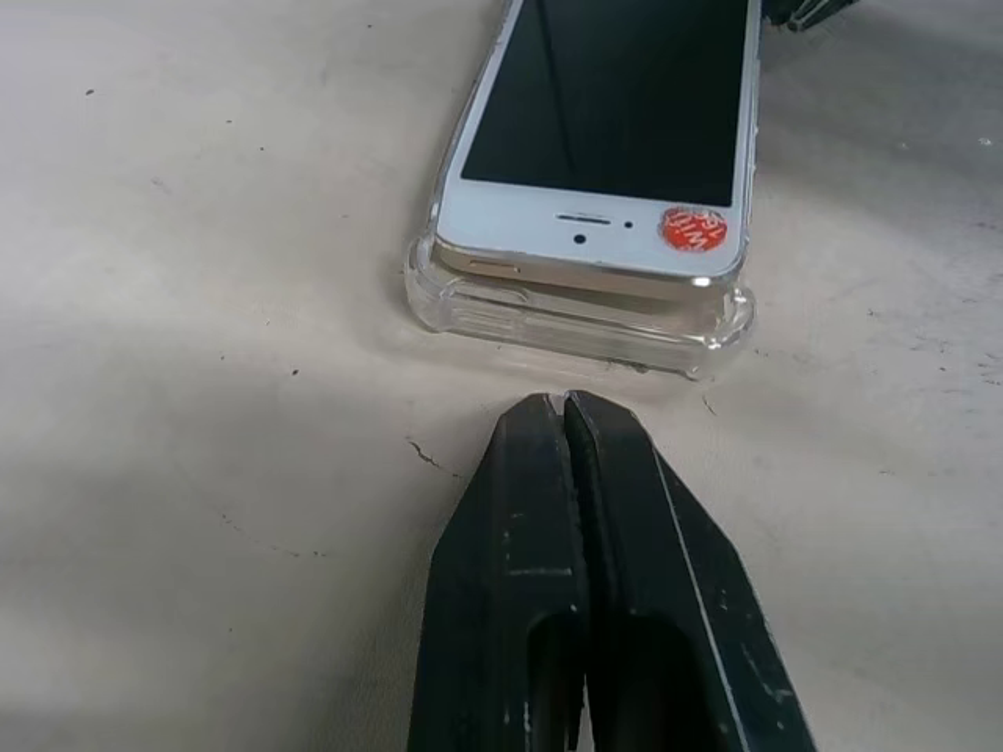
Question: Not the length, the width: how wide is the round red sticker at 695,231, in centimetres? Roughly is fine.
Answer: 1 cm

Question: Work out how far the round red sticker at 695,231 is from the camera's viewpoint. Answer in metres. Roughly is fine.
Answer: 0.11 m

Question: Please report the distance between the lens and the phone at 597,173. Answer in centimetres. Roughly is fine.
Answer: 11 cm

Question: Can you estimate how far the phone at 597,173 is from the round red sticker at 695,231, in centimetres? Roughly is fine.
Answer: 2 cm

